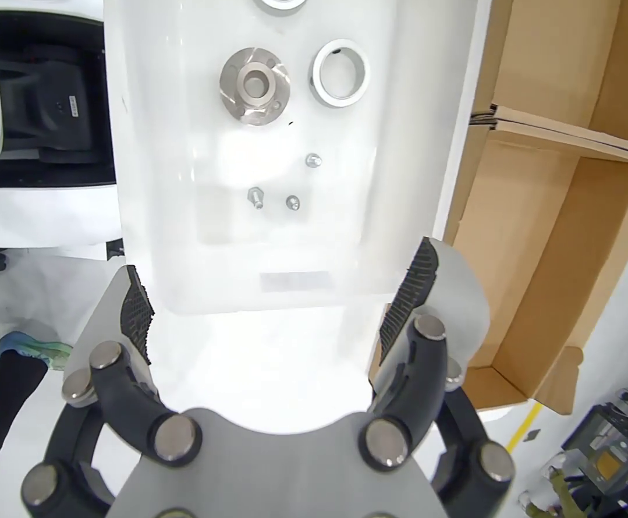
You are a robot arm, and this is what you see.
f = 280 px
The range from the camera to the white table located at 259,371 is 34.6 cm.
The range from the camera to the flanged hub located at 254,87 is 20.1 cm.
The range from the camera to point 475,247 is 34.0 cm.
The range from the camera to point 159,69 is 19.5 cm.
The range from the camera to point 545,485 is 261.9 cm.
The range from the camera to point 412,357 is 8.0 cm.
